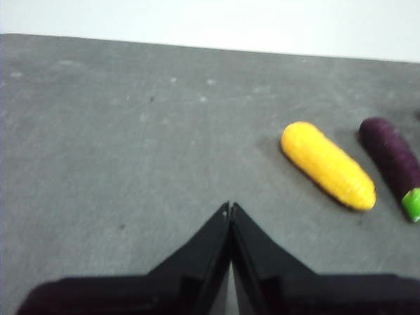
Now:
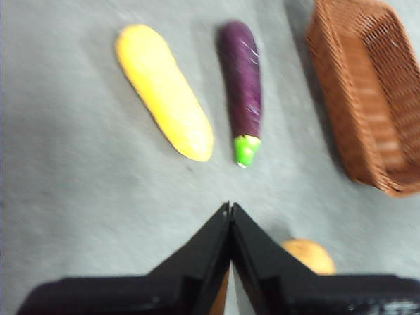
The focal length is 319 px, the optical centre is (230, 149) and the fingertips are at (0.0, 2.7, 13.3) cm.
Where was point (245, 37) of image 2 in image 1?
[384, 123]
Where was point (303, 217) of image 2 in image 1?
out of view
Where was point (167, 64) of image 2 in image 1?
[320, 139]
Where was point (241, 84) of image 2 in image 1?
[391, 152]
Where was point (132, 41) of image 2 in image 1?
[292, 130]
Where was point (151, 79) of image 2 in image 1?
[310, 148]
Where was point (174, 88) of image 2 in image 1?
[329, 152]
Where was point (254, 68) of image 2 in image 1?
[401, 139]
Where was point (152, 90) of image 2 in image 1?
[311, 156]
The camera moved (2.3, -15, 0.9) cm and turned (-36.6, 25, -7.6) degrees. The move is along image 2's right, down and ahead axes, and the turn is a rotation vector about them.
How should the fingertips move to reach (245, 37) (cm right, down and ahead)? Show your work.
Same point in image 1: (384, 123)
Lens distortion: small
Corrected for the turn = (384, 123) rotated by (36.6, -25, 7.6) degrees = (267, -95)
Shift in y = -95 - 37 = -132 px
Pixels from centre = -95 - 149 = -244 px
Depth = (focal length * move down - pixels from centre * move ahead) / shift = (319 * (-15) - (-244) * 0.9) / (-132) = (-4785 - (-219.6)) / (-132) = -4565.4 / (-132) = 34.6 cm
Right of the camera = (x - centre x) * depth / focal length = (245 - 230) * 34.6 / 319 = 1.6 cm
Down from the camera = (y - centre y) * depth / focal length = (37 - 149) * 34.6 / 319 = -12.1 cm
From the fingertips = (right, down, depth) - fingertips = (1.6, -12.1, 34.6) - (0.0, 2.7, 13.3) = (1.6, -14.8, 21.3) cm
Is that point where the fingertips would close? no
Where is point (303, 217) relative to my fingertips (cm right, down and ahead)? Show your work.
Same point in image 1: out of view, so can't triangulate
Depth ~ 35.5 cm
Right of the camera = (x - centre x) * depth / focal length = (303 - 230) * 35.5 / 319 = 8.1 cm
Down from the camera = (y - centre y) * depth / focal length = (217 - 149) * 35.5 / 319 = 7.6 cm
From the fingertips = (right, down, depth) - fingertips = (8.1, 7.6, 35.5) - (0.0, 2.7, 13.3) = (8.1, 4.9, 22.2) cm
Is that point where the fingertips would close? no
